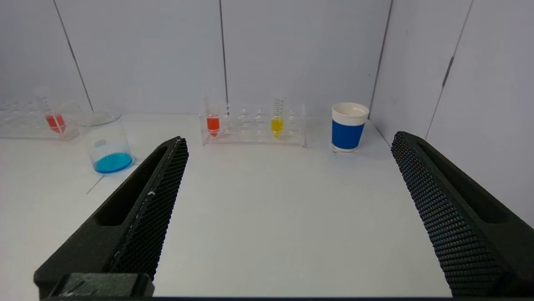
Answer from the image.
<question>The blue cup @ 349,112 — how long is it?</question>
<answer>Around 109 millimeters</answer>
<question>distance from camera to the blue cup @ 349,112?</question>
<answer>Around 593 millimeters</answer>
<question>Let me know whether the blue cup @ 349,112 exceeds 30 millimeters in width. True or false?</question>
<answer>True</answer>
